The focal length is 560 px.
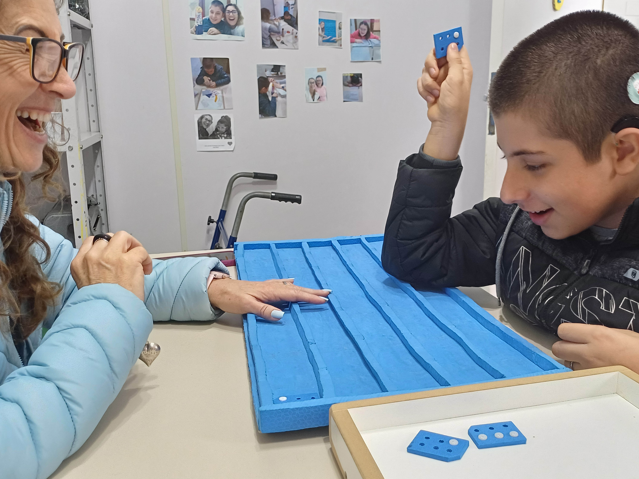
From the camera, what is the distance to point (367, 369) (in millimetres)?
765

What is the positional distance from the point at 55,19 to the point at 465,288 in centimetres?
91

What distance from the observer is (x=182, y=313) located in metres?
1.02

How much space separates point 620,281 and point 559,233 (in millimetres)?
128

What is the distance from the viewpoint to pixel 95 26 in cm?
245

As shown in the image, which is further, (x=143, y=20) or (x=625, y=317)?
(x=143, y=20)

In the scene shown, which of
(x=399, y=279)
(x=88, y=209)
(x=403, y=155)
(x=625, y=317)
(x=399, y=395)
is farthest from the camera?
(x=403, y=155)

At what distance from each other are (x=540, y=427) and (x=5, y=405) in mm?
558

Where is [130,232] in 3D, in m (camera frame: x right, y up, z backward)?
(-0.88, 0.03, -2.70)

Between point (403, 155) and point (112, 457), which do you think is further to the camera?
point (403, 155)

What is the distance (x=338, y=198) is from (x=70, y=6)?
1407mm

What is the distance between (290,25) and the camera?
2619 millimetres

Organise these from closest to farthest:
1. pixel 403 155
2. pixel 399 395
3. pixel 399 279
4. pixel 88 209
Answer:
pixel 399 395
pixel 399 279
pixel 88 209
pixel 403 155

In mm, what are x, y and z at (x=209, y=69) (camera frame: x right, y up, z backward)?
(-499, 774, -2583)

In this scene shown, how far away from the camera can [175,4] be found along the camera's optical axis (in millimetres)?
2497

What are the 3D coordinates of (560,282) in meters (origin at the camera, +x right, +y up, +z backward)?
(0.43, -0.08, -0.96)

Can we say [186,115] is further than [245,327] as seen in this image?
Yes

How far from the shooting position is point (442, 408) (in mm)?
576

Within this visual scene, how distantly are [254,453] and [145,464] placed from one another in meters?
0.12

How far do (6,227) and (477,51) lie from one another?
2629mm

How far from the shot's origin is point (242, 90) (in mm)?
2622

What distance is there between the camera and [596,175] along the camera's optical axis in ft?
2.86

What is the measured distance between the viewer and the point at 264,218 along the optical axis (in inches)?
110
